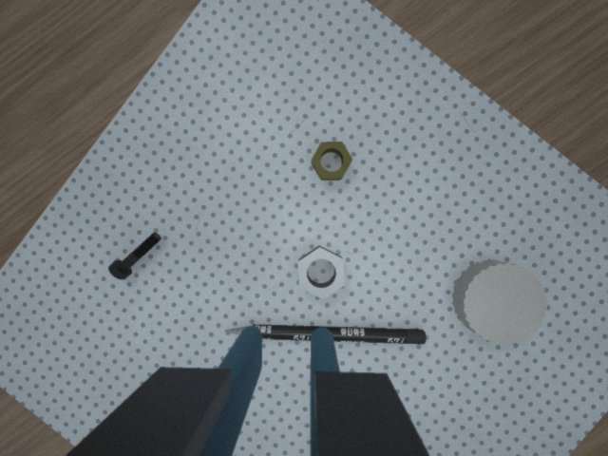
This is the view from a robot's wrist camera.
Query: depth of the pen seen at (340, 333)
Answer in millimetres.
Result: 224 mm.
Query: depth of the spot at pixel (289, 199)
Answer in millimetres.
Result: 232 mm.
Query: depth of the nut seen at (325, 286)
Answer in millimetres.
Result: 220 mm.
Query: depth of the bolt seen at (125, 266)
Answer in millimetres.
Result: 226 mm.
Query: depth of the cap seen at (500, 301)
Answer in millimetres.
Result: 213 mm.
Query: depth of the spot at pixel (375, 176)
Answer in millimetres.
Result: 230 mm.
